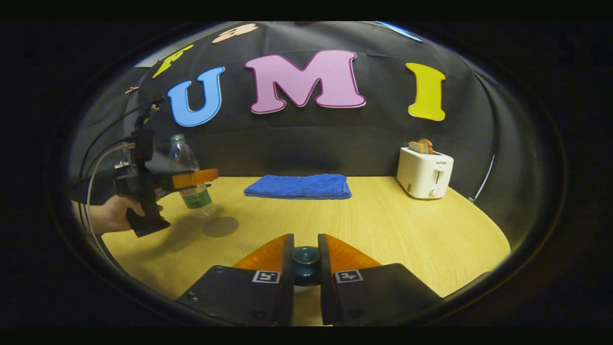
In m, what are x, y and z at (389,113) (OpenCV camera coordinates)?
(0.279, -0.236, 0.412)

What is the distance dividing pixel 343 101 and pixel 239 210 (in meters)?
0.49

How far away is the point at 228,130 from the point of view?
1.686 feet

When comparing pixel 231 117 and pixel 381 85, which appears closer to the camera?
pixel 381 85

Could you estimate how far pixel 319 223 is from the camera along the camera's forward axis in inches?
12.82

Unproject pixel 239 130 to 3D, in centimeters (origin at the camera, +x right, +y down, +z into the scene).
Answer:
(-25.1, -18.6, 51.3)

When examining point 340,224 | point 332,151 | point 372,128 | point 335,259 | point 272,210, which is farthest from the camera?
point 332,151

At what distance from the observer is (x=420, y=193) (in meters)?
0.35

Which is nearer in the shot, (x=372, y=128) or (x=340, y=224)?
(x=340, y=224)

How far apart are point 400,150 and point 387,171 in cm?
11.5

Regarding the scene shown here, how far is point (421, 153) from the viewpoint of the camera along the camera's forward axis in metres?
0.37

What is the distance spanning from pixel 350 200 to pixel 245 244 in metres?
0.31

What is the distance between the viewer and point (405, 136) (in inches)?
17.61

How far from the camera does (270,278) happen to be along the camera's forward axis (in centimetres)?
5.7

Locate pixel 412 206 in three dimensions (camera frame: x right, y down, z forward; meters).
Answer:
(0.305, 0.101, 0.338)

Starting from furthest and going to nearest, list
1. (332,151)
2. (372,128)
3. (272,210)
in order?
(332,151)
(372,128)
(272,210)

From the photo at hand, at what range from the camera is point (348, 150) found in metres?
0.52

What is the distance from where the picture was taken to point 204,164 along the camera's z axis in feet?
2.06

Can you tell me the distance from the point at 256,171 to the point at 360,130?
45.2 centimetres

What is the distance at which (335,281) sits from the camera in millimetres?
56

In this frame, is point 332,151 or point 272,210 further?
point 332,151

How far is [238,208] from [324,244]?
0.36 m

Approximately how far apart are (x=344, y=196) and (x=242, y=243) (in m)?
0.31
